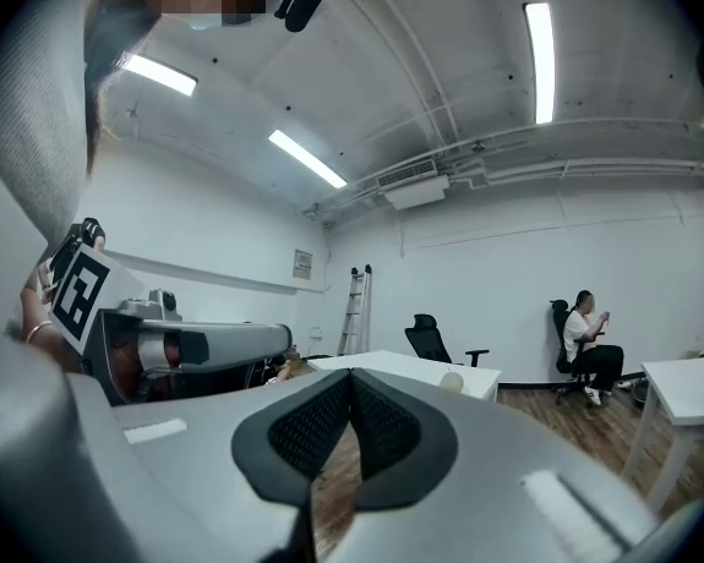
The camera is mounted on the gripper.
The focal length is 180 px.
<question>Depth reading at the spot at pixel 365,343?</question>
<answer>3.04 metres</answer>
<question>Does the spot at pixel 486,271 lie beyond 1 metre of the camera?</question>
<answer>Yes</answer>
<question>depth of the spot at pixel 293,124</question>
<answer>1.85 metres</answer>
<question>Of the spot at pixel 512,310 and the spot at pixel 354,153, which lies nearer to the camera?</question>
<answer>The spot at pixel 512,310</answer>
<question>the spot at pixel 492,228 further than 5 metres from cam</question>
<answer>No</answer>
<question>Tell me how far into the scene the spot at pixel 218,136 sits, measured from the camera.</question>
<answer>1.78 metres</answer>
